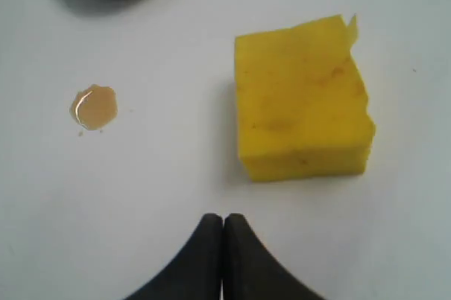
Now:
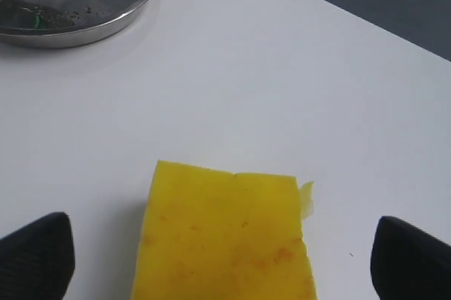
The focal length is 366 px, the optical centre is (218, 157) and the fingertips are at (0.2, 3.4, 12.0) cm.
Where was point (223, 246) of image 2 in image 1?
[292, 78]
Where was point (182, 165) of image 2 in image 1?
[252, 34]
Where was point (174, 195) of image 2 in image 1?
[251, 56]
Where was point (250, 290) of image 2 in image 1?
[316, 100]
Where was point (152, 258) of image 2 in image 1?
[245, 98]
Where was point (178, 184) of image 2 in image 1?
[252, 48]
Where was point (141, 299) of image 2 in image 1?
[243, 122]
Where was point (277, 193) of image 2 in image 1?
[327, 31]
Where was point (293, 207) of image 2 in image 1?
[341, 37]
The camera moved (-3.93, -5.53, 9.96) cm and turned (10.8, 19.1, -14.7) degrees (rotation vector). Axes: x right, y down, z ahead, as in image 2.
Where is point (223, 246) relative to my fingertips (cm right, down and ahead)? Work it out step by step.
In image 1: (292, 78)
Lens distortion: small
With the camera's turn undone = (292, 78) rotated by (-10.8, -19.1, 14.7) degrees = (178, 154)
Shift in y = 154 - 246 = -92 px
Pixels from centre = 154 - 157 = -3 px
Depth = (focal length · move down - pixels from centre · move ahead) / shift = (366 · (-5.53) - (-3) · 9.96) / (-92) = (-2023.98 - (-29.88)) / (-92) = -1994.1 / (-92) = 21.7 cm
Right of the camera = (x - centre x) · depth / focal length = (223 - 218) · 21.7 / 366 = 0.3 cm
Down from the camera = (y - centre y) · depth / focal length = (246 - 157) · 21.7 / 366 = 5.3 cm
Offset = (right, down, depth) - fingertips = (0.3, 5.3, 21.7) - (0.2, 3.4, 12.0) = (0.1, 1.9, 9.7) cm
Would closing now pinch that exact spot? no
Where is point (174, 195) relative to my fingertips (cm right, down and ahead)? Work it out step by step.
In image 1: (251, 56)
Lens distortion: small
With the camera's turn undone = (251, 56) rotated by (-10.8, -19.1, 14.7) degrees = (145, 122)
Shift in y = 122 - 195 = -73 px
Pixels from centre = 122 - 157 = -35 px
Depth = (focal length · move down - pixels from centre · move ahead) / shift = (366 · (-5.53) - (-35) · 9.96) / (-73) = (-2023.98 - (-348.6)) / (-73) = -1675.38 / (-73) = 23.0 cm
Right of the camera = (x - centre x) · depth / focal length = (174 - 218) · 23.0 / 366 = -2.8 cm
Down from the camera = (y - centre y) · depth / focal length = (195 - 157) · 23.0 / 366 = 2.4 cm
Offset = (right, down, depth) - fingertips = (-2.8, 2.4, 23.0) - (0.2, 3.4, 12.0) = (-3.0, -1.0, 11.0) cm
Would closing now pinch that exact spot? no
